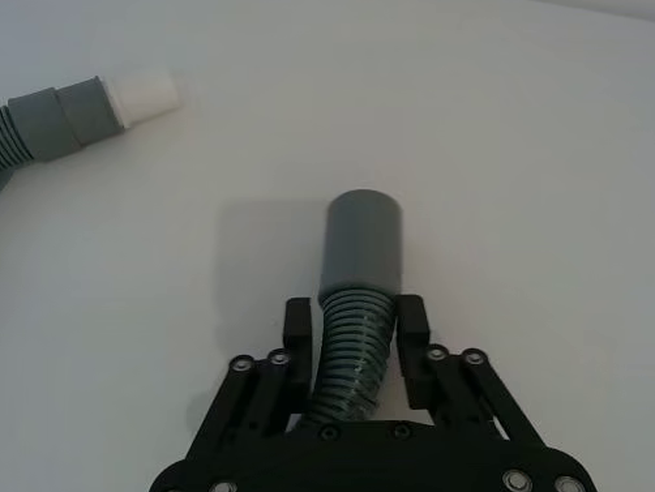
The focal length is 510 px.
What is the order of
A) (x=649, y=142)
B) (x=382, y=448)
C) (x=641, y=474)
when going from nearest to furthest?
(x=382, y=448) < (x=641, y=474) < (x=649, y=142)

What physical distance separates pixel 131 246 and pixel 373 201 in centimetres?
9.2

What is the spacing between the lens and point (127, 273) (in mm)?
186

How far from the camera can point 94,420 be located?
0.542 ft

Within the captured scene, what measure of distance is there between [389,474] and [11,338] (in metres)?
0.143

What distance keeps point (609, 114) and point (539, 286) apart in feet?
0.348

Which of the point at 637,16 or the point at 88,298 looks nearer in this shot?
the point at 88,298

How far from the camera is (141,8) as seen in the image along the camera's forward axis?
0.911 feet

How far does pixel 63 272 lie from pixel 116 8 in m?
0.166

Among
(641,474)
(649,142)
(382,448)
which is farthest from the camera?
(649,142)

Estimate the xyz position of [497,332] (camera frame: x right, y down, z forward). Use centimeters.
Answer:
(6.1, 3.1, 18.1)

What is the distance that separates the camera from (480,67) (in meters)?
0.260

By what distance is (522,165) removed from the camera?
0.734 feet

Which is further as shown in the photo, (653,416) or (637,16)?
(637,16)

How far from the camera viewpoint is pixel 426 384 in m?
0.144

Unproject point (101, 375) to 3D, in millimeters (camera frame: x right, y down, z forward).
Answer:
(-76, 43, 171)

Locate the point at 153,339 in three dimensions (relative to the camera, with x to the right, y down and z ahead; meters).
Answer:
(-0.059, 0.032, 0.175)

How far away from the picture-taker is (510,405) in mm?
133

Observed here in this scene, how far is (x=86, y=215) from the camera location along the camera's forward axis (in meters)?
0.199

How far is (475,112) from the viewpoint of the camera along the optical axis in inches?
9.52

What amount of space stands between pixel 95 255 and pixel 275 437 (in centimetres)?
11.3

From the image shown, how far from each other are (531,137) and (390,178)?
0.070 meters
